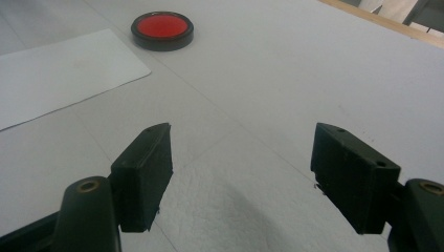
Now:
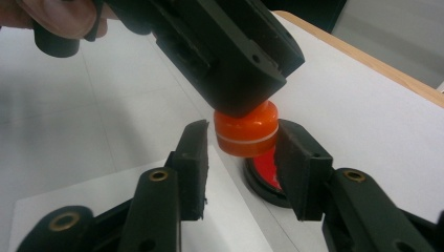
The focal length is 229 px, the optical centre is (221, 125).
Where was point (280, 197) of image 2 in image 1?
[155, 42]
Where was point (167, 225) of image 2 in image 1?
on the gripper
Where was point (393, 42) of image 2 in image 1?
out of view
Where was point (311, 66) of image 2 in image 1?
out of view
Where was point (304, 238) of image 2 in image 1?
[173, 63]
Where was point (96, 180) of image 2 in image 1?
[11, 54]
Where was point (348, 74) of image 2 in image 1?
out of view
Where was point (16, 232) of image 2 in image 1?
out of view
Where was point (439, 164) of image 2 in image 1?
[283, 22]
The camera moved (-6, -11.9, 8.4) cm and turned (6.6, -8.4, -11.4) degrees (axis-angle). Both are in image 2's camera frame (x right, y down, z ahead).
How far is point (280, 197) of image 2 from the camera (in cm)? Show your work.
Same point in image 1: (155, 42)
Lens distortion: small
Without the rotation = (155, 42) rotated by (-6.6, 8.4, 11.4) degrees = (206, 65)
Parallax in y = 65 - 197 = -132 px
Pixels from centre = 65 - 125 = -60 px
Depth = (focal length * move down - pixels from centre * move ahead) / parallax = (229 * (-11.9) - (-60) * 8.4) / (-132) = (-2725.1 - (-504)) / (-132) = -2221.1 / (-132) = 16.8 cm
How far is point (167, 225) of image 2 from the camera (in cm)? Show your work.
Same point in image 1: it moves with the camera, so can't triangulate
Depth by eye ~ 5.0 cm
